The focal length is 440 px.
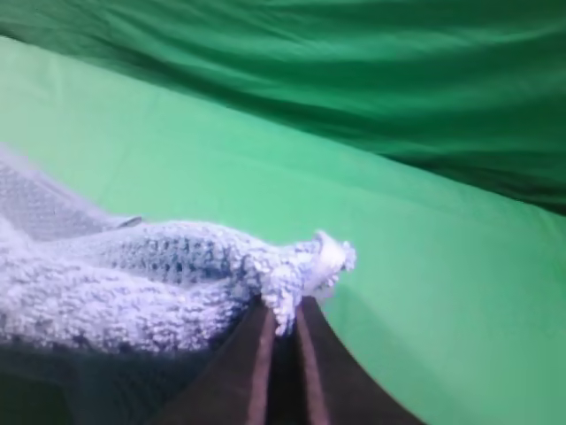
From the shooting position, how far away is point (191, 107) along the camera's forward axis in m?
0.493

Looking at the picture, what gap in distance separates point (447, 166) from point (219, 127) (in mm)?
259

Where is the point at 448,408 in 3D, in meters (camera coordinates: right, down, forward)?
(0.142, 0.176, 0.375)

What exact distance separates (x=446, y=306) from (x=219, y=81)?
0.339 m

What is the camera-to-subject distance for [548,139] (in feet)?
1.413

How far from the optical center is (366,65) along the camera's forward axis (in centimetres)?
42.1

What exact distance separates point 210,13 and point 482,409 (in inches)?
17.16

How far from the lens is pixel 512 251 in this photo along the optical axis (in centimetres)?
44.6

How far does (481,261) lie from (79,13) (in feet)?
1.640

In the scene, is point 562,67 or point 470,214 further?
point 470,214

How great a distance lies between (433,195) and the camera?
46.8 centimetres

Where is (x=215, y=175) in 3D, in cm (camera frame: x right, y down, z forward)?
(-6.9, -2.8, 45.6)

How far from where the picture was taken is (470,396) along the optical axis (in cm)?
38.1

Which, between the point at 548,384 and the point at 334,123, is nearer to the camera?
the point at 548,384

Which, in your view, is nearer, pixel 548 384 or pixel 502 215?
pixel 548 384

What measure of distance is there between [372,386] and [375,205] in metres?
0.389

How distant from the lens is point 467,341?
1.319 ft

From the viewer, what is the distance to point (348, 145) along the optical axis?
0.496 meters

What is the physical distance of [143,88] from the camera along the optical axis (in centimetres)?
50.0

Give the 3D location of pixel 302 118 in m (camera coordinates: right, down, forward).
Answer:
(0.023, -0.097, 0.504)

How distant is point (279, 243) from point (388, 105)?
18.3cm

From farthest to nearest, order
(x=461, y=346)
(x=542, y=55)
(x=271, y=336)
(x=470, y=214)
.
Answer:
(x=470, y=214) → (x=461, y=346) → (x=542, y=55) → (x=271, y=336)

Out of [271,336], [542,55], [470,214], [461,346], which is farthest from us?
[470,214]
